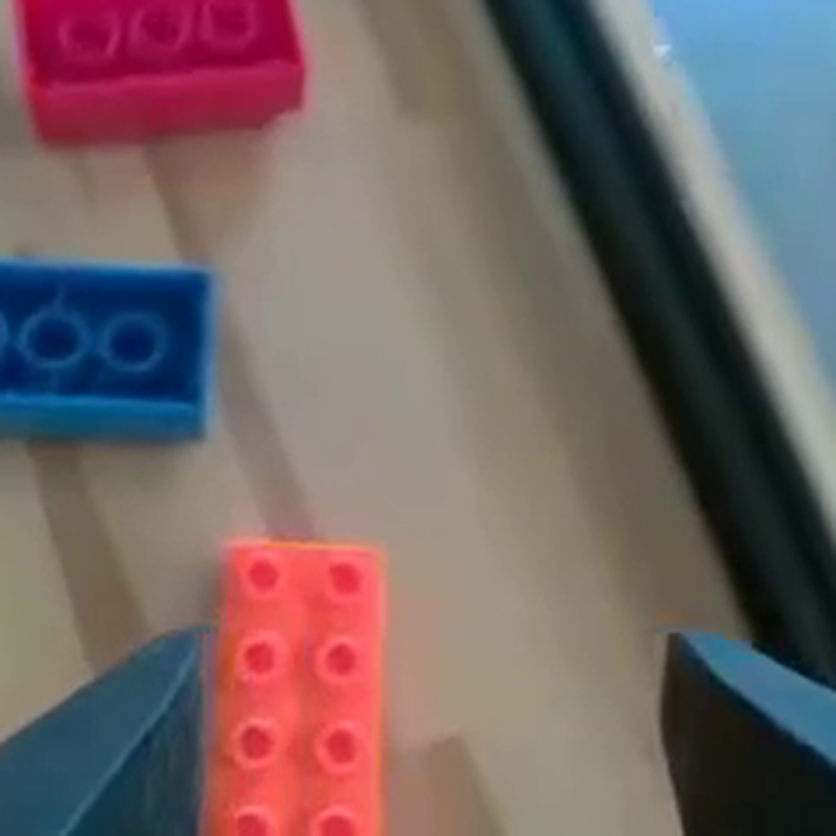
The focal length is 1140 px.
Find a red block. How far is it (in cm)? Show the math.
Location: (159, 43)
Endpoints: (22, 62), (297, 37)
Span in pixels = √((297 - 22)² + (62 - 37)²) = 276 px
Actual span ≈ 6.3 cm
Depth = focal length × actual span / span in pixels = 1140 × 6.3 / 276 = 26.0 cm
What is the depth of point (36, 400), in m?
0.229
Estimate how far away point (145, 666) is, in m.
0.095
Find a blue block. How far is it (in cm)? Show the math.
Location: (43, 344)
Endpoints: (44, 436), (51, 265)
Span in pixels = √((51 - 44)² + (436 - 265)²) = 171 px
Actual span ≈ 3.6 cm
Depth = focal length × actual span / span in pixels = 1140 × 3.6 / 171 = 24.0 cm
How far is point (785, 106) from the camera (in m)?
1.369
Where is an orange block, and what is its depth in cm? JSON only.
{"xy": [292, 788], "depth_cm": 21.6}
